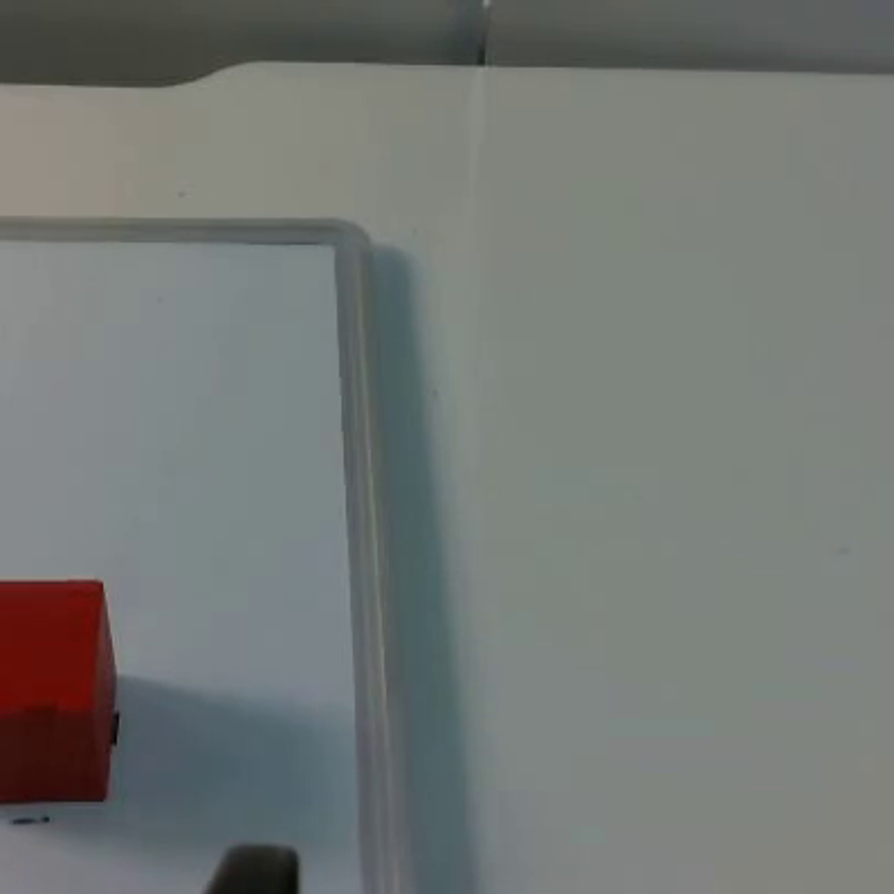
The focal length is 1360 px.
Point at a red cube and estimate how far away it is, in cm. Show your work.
Location: (16, 688)
Edges: (13, 583), (17, 803)
Size in the image = √((17 - 13)² + (803 - 583)²) = 220 px
Real size ≈ 6.6 cm
Distance from the camera = focal length · real size / size in the image = 1360 · 6.6 / 220 = 40.8 cm
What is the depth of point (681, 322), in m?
0.594
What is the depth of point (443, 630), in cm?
47.6
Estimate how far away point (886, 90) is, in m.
0.729
